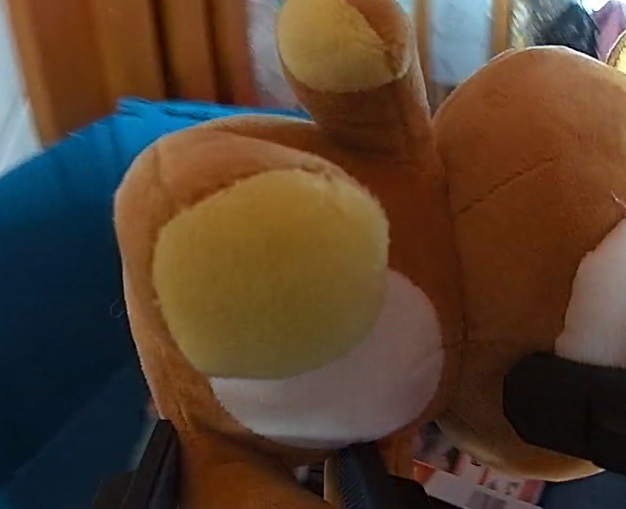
the surface at (431, 287) distance from viewpoint ... 4.1 inches
depth reading for the surface at (335, 399) ... 3.9 inches
the surface at (114, 303) vs the surface at (522, 258) closest ... the surface at (522, 258)
sensor-to-surface at (206, 252) distance ... 3.2 inches
